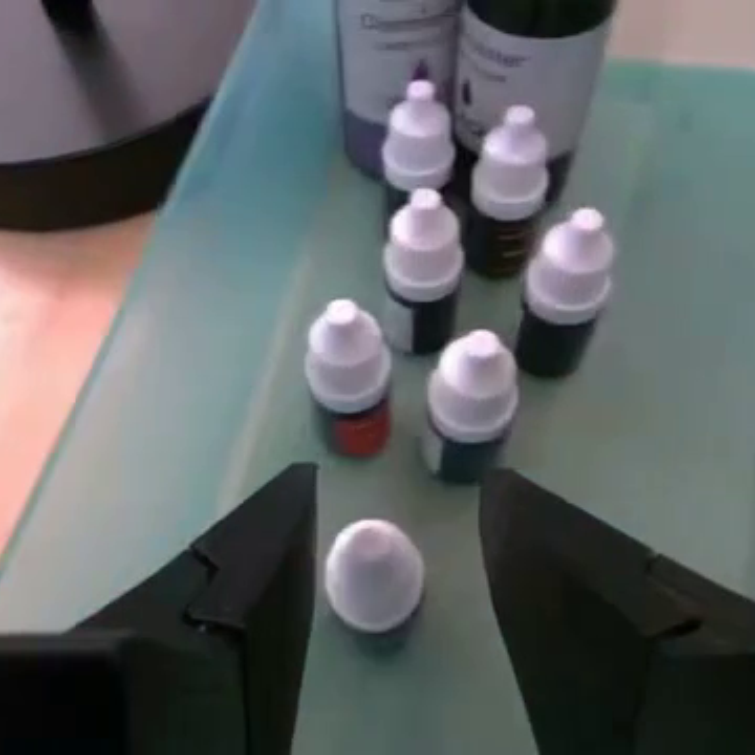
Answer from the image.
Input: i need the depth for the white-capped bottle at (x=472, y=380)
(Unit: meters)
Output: 0.131
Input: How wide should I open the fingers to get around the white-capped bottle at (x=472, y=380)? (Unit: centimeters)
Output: 1.7
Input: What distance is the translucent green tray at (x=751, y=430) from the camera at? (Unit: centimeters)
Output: 16.3
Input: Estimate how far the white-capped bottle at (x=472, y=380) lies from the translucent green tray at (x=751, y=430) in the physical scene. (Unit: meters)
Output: 0.081
